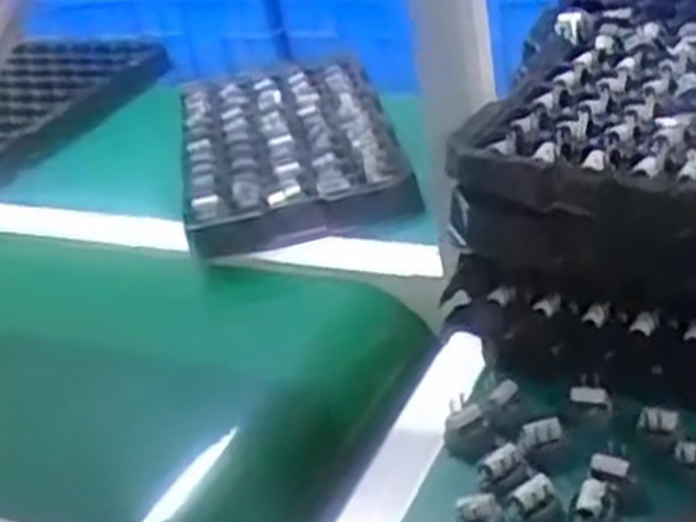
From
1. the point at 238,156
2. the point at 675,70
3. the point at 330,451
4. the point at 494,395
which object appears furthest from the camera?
the point at 238,156

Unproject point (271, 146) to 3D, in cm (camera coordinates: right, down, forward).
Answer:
(-7.4, -11.2, 106.3)

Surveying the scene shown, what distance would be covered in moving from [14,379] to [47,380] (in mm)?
28

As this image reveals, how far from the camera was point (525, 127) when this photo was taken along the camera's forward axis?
709 millimetres

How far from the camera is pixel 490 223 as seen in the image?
68.6 centimetres

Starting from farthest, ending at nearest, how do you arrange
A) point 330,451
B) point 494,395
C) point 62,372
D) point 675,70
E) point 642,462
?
point 62,372, point 330,451, point 675,70, point 494,395, point 642,462

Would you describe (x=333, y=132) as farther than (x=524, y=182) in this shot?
Yes

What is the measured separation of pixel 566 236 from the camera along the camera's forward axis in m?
0.670

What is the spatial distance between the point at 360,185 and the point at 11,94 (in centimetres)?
45.9

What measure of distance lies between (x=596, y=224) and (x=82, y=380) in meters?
0.495

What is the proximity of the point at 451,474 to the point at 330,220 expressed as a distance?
1.129 feet

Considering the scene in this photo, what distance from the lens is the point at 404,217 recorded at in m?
0.947

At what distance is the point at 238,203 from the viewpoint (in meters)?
0.968

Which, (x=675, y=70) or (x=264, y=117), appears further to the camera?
(x=264, y=117)

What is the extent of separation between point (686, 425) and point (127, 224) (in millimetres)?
598

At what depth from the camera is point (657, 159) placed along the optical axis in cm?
64.2

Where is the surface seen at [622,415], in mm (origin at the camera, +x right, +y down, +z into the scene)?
(171, 97, 664)

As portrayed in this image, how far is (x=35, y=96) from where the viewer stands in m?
1.235

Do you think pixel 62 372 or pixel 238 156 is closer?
pixel 62 372

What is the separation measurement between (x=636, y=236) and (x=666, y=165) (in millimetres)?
47

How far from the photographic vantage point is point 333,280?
2.994 ft

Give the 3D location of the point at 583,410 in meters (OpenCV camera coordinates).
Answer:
(0.146, 0.094, 0.665)

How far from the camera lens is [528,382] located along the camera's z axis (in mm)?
685
